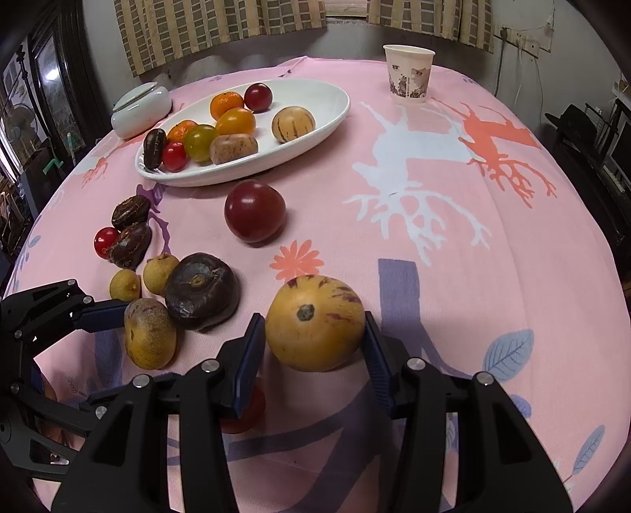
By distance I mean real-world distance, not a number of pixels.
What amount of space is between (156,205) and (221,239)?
0.100 meters

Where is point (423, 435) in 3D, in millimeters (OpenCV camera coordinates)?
(29, 46, 46)

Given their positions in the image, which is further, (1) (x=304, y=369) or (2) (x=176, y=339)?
(2) (x=176, y=339)

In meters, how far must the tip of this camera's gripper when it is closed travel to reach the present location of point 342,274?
0.033

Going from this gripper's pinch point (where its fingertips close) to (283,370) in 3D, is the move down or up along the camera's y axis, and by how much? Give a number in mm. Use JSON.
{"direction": "down", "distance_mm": 21}

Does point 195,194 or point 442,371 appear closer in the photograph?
point 442,371

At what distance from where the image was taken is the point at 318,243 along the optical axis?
0.155 meters

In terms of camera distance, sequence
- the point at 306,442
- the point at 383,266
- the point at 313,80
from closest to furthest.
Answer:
the point at 306,442, the point at 383,266, the point at 313,80

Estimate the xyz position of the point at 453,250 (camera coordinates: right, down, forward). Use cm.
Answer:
(9.1, -0.5, 13.8)

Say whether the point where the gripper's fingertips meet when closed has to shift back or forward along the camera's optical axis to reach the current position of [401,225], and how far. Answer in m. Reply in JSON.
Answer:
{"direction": "forward", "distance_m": 0.026}

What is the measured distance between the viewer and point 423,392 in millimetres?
61

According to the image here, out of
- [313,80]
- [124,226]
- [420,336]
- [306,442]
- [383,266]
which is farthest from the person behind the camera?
[313,80]

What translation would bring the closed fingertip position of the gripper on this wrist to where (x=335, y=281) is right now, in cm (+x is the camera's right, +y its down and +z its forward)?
(0.9, -2.6, -2.0)

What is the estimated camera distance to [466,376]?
9.7cm

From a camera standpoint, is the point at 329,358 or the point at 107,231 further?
the point at 107,231

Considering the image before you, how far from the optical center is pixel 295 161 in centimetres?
20.7

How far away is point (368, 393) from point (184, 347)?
0.347ft

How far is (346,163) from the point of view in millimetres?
198

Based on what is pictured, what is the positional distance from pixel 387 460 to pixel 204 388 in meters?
0.090

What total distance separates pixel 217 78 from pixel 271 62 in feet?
1.561

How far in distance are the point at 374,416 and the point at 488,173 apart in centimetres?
21.8

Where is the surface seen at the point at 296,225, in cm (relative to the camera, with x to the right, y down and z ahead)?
(-1.1, -2.2, 16.6)

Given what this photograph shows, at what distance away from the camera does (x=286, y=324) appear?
99mm

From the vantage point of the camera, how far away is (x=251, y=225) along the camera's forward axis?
0.469 ft

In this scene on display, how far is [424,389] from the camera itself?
0.062 metres

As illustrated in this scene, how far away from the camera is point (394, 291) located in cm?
13.1
